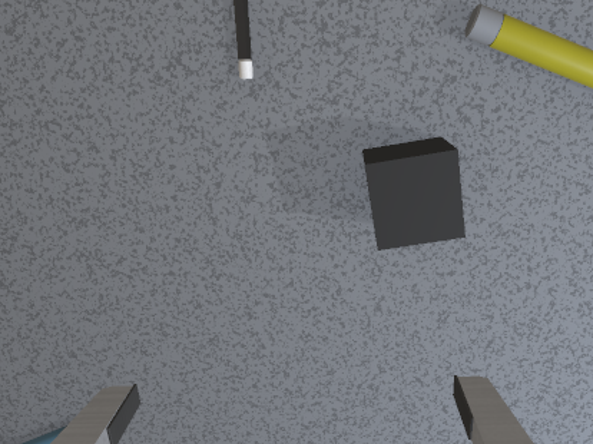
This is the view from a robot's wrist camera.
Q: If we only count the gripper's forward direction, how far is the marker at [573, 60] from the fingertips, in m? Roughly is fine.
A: 0.16
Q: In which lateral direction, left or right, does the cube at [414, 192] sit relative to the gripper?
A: right
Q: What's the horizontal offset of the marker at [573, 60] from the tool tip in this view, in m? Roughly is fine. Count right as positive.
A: 0.13
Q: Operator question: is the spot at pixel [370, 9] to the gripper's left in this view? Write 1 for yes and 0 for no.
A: 0
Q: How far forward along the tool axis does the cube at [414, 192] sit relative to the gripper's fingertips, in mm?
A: 137
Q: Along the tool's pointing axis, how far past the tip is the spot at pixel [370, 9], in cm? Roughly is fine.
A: 18
